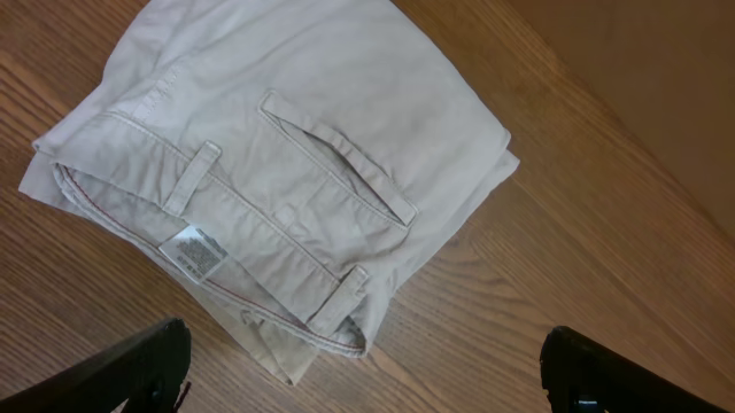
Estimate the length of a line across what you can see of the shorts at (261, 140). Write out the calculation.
Real size ≈ 27.3 cm
Endpoints: (125, 31), (419, 267)
Apparent size = sqrt((419 - 125)^2 + (267 - 31)^2) = 377 px
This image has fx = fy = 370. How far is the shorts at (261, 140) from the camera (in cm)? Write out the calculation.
Distance = focal length * real size / apparent size = 370 * 27.3 / 377 = 26.8 cm
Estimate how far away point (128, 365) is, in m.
0.071
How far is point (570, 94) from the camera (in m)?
0.423
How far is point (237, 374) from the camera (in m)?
0.277
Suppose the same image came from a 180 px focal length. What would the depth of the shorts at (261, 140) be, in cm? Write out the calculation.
Distance = focal length * real size / apparent size = 180 * 27.3 / 377 = 13.0 cm
